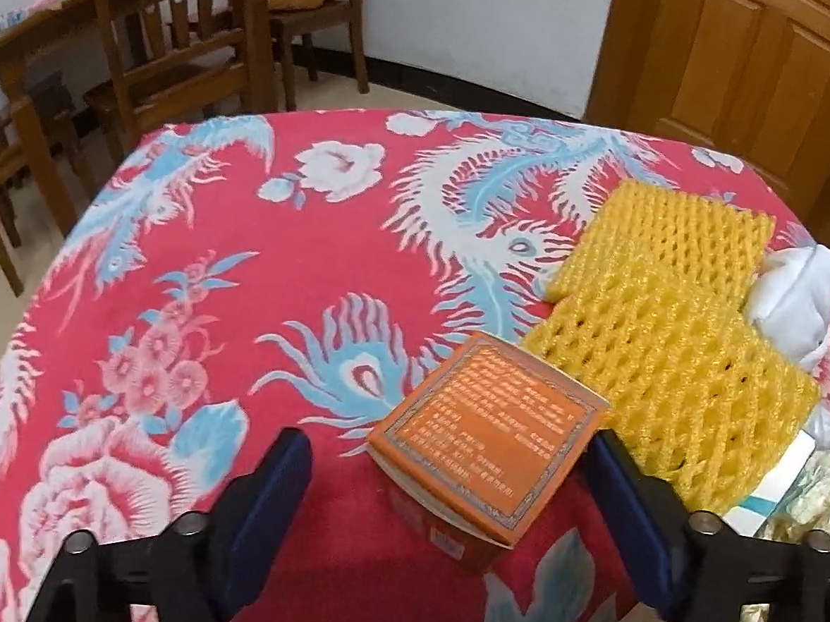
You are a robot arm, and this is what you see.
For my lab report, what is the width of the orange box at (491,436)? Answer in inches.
1.7
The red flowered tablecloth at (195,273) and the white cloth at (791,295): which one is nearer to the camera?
white cloth
